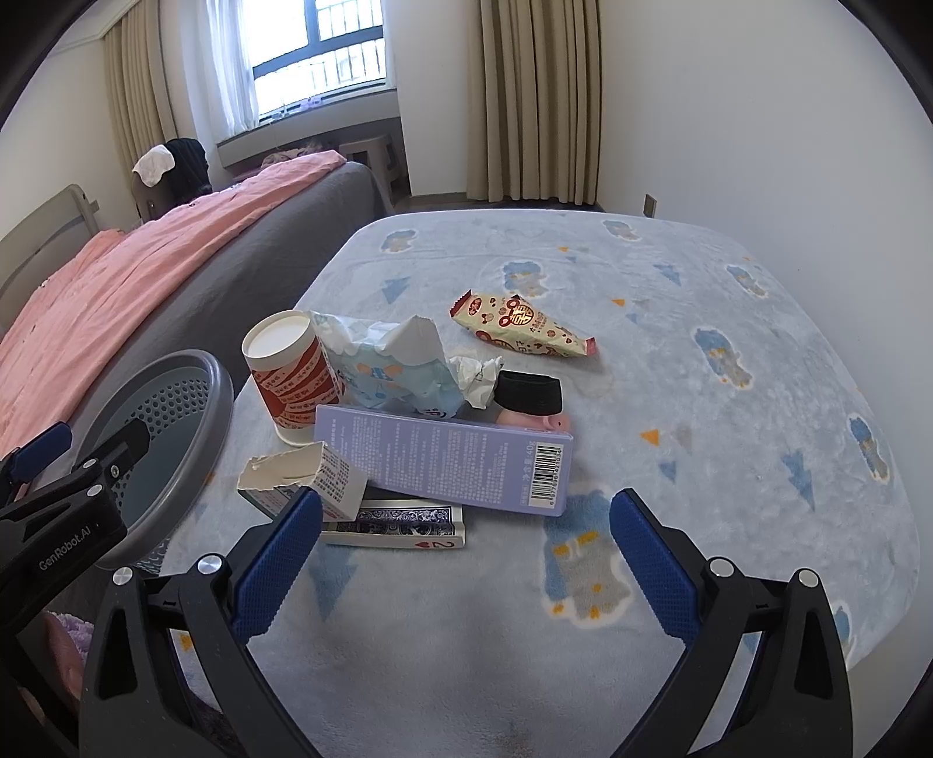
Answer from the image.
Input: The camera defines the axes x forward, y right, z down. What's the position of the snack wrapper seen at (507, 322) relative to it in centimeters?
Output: 29.5, 3.3, -5.7
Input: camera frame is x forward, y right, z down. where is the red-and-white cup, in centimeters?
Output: 20.1, -11.4, -2.3
